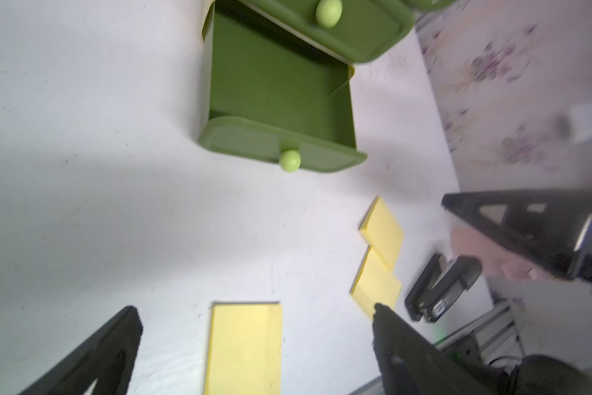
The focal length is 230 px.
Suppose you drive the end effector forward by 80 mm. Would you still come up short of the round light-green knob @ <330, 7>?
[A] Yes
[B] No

A

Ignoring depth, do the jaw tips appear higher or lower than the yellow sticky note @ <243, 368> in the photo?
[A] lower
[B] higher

B

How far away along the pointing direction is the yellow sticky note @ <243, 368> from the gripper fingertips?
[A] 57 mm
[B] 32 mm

A

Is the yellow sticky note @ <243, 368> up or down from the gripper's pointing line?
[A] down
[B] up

A

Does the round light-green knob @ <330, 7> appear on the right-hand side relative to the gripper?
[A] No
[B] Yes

B

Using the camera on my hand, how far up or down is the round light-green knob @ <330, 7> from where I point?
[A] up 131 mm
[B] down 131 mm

A

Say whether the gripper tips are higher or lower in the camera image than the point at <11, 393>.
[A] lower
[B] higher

B

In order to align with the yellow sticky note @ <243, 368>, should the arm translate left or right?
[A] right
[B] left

B

